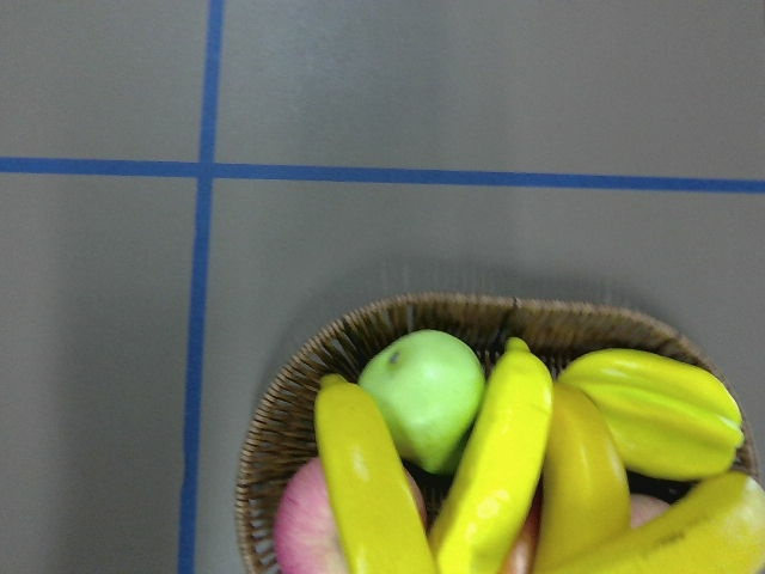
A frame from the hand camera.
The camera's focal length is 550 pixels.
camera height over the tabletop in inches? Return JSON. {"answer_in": 13.9}
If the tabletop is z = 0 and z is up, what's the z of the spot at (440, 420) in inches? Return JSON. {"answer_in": 3.4}
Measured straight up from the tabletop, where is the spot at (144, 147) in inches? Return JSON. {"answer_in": 0.0}
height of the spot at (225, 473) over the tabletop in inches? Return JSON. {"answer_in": 0.0}
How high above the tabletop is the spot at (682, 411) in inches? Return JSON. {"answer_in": 3.2}
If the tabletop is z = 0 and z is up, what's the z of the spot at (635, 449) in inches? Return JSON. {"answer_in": 3.1}
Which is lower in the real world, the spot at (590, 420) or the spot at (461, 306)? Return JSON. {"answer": "spot at (461, 306)"}
